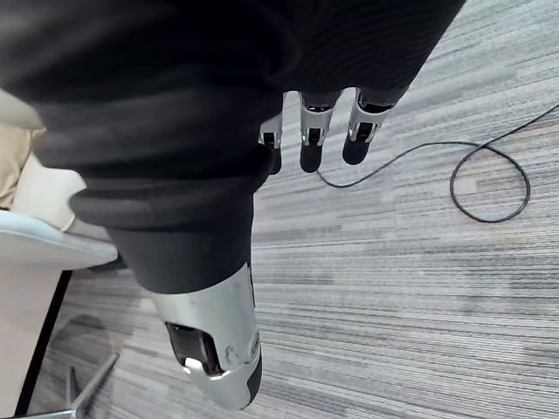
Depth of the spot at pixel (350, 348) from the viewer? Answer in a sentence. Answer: The camera is separated from the spot at pixel (350, 348) by 0.566 metres.
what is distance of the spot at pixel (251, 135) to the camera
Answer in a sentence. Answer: The estimated depth of the spot at pixel (251, 135) from the camera is 0.058 metres.
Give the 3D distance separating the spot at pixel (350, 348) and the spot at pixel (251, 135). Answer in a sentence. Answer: The distance from the spot at pixel (350, 348) to the spot at pixel (251, 135) is 0.613 metres.
